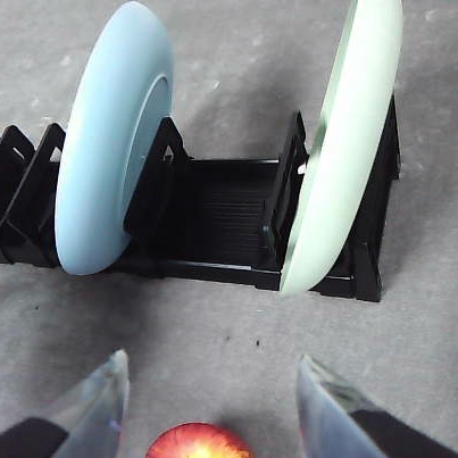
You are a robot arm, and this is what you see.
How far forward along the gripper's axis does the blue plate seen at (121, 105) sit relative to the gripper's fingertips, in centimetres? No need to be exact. Roughly 20 centimetres.
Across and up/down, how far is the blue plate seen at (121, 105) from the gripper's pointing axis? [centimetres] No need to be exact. Left by 5 centimetres and up by 5 centimetres.
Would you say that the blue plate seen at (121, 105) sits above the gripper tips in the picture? Yes.
